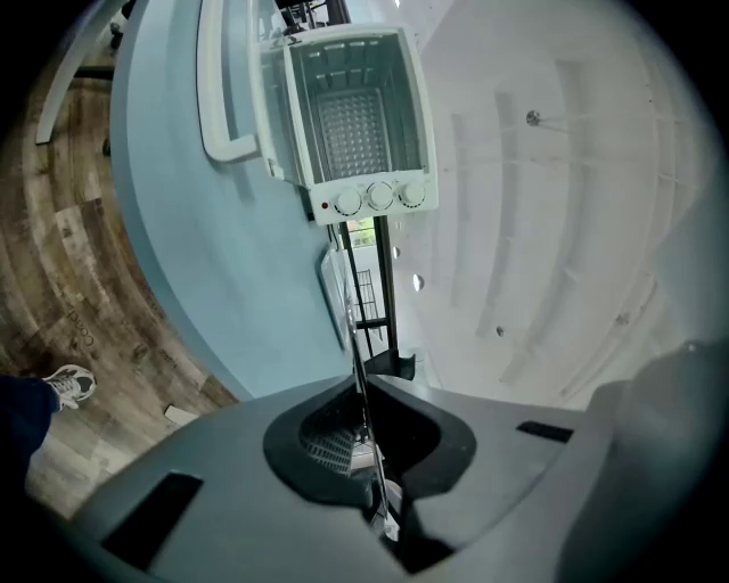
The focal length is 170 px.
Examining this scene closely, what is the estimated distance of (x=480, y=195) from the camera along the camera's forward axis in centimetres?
286.6

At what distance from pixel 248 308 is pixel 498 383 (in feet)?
15.429

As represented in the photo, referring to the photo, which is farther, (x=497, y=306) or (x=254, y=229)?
(x=497, y=306)

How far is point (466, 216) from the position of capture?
3434mm

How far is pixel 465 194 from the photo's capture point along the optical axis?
3214mm

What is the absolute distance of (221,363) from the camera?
9.7 centimetres

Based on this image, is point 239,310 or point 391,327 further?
point 391,327

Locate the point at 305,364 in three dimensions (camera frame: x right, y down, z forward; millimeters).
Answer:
(-83, 109, 238)

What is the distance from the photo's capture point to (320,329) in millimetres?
335

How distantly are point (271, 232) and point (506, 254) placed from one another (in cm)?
385.0

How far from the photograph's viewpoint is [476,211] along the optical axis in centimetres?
310.1

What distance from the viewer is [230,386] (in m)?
0.104

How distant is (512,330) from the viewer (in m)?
2.763

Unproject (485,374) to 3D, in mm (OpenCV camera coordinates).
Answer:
(2849, 1904, 3260)

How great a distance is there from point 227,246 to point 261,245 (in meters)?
0.054

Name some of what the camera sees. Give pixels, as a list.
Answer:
- wire rack [362,387]

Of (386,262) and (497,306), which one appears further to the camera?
(497,306)

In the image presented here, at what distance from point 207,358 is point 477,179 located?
431.8 centimetres
